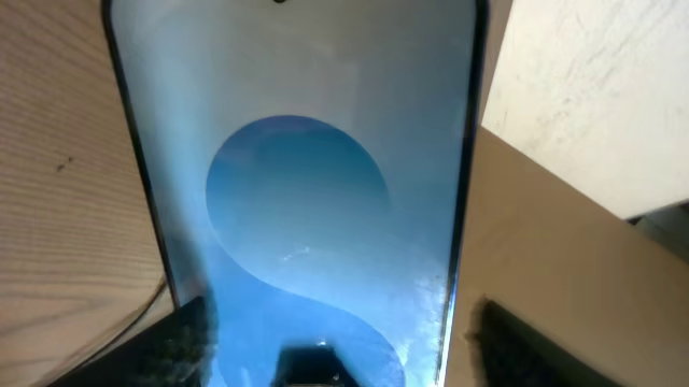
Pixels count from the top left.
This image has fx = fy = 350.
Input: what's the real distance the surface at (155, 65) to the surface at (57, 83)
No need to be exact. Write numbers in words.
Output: Twelve centimetres
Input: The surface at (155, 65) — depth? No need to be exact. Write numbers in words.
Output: Seven centimetres
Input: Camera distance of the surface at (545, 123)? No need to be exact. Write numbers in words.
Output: Sixty-five centimetres
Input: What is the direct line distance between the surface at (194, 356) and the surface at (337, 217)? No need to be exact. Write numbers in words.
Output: Five centimetres
